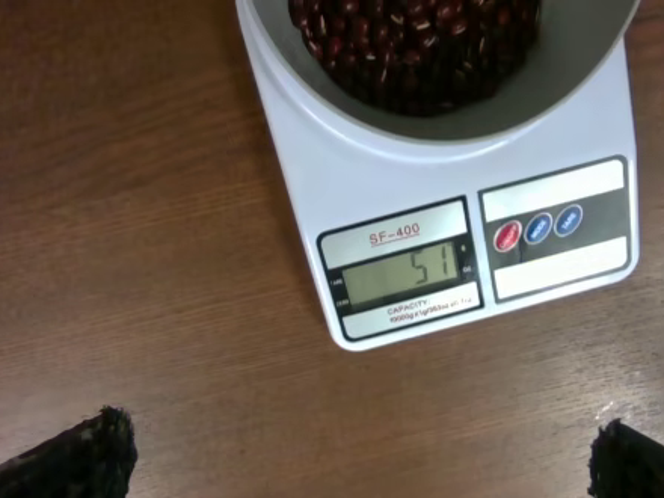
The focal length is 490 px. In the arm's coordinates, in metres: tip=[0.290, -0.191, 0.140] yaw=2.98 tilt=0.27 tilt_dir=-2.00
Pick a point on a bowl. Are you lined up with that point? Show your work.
Bowl: at (575, 68)
Spot straight below the gripper: (349, 290)
Error right in the picture ≈ 0.068 m
Error up in the picture ≈ 0.085 m
Picture right, in the arm's axes = (cos(yaw), sin(yaw)) = (cos(2.98), sin(2.98)) = (-0.987, 0.161)
Picture up, in the arm's axes = (-sin(yaw), cos(yaw)) = (-0.161, -0.987)
Move = error right × picture right + error up × picture up = 0.068 × (-0.987, 0.161) + 0.085 × (-0.161, -0.987) = (-0.081, -0.073) m
Goal = tip + move = (0.290, -0.191) + (-0.081, -0.073) = (0.209, -0.264) m
Length of the move = √((-0.081)² + (-0.073)²) = 0.109 m
Lined up (within 0.02 m)? 0.109 ≥ 0.02, so no
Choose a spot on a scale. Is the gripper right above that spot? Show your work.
Scale: at (553, 166)
Spot straight below the gripper: (349, 290)
Error right in the picture ≈ 0.089 m
Error up in the picture ≈ 0.056 m
Picture right, in the arm's axes = (cos(yaw), sin(yaw)) = (cos(2.98), sin(2.98)) = (-0.987, 0.161)
Picture up, in the arm's axes = (-sin(yaw), cos(yaw)) = (-0.161, -0.987)
Move = error right × picture right + error up × picture up = 0.089 × (-0.987, 0.161) + 0.056 × (-0.161, -0.987) = (-0.097, -0.041) m
Goal = tip + move = (0.290, -0.191) + (-0.097, -0.041) = (0.193, -0.232) m
Length of the move = √((-0.097)² + (-0.041)²) = 0.105 m
Lined up (within 0.02 m)? 0.105 ≥ 0.02, so no
